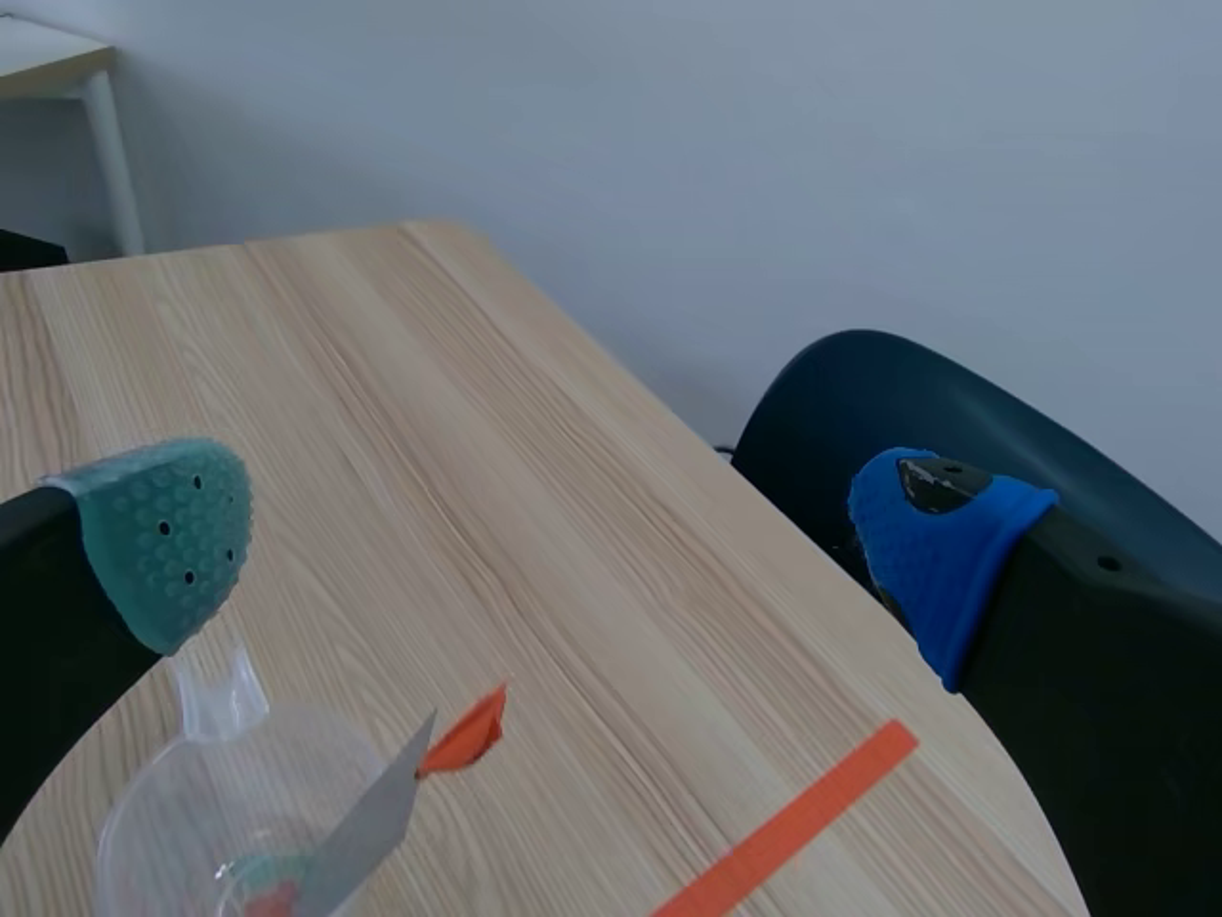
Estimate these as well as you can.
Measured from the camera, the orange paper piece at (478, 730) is 200 millimetres away.
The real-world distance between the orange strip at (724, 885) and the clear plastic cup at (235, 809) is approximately 232 millimetres.
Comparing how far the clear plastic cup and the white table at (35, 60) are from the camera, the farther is the white table.
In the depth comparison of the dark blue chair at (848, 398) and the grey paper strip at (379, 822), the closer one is the grey paper strip.
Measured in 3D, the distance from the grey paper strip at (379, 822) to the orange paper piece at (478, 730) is 74 millimetres.
